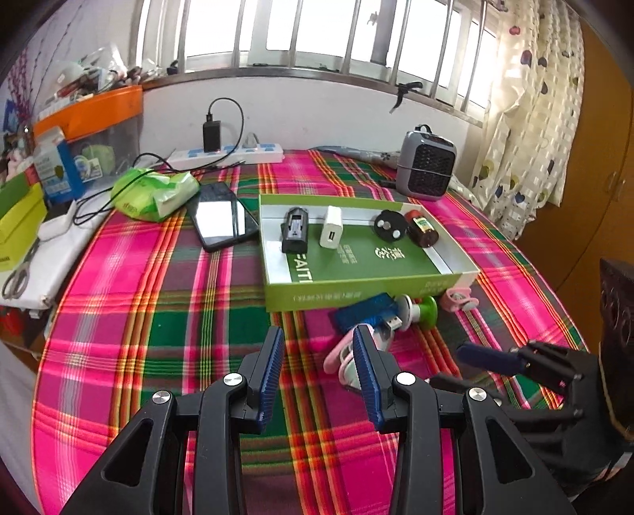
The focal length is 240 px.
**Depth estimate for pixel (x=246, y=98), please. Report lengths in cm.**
47.3

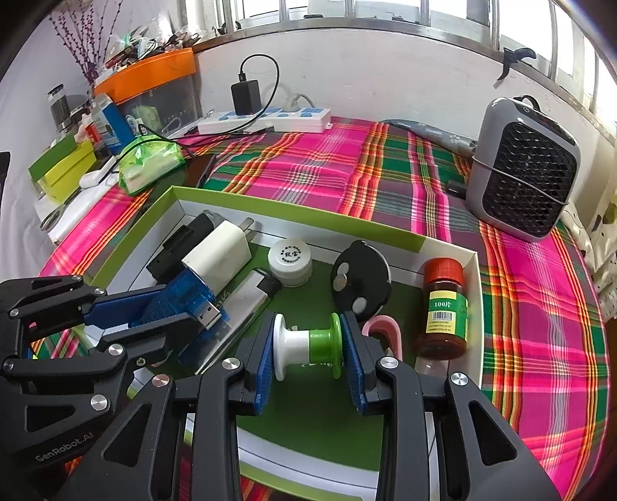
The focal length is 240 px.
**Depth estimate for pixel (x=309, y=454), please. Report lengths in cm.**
8.9

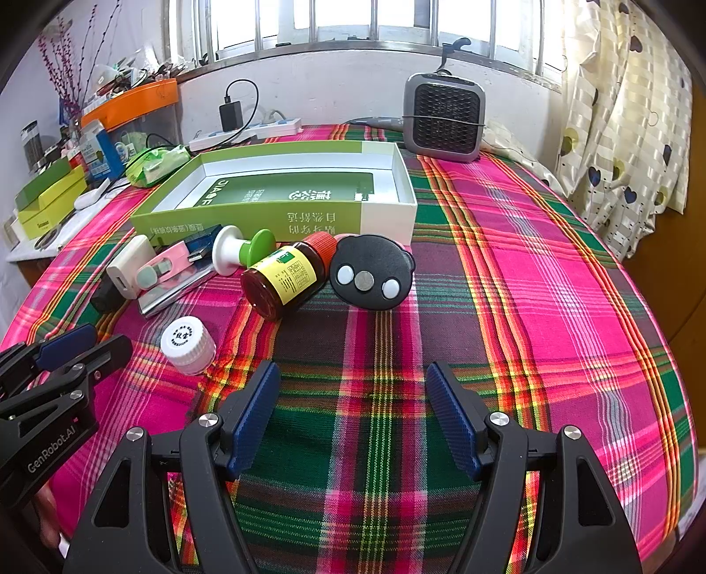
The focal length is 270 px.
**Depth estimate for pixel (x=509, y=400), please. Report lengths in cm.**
11.0

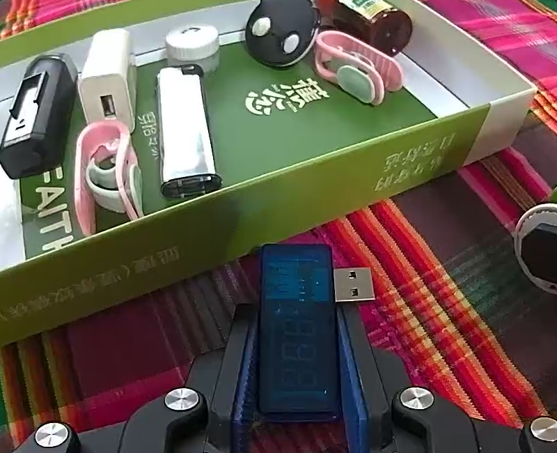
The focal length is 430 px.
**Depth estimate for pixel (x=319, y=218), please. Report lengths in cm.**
14.7

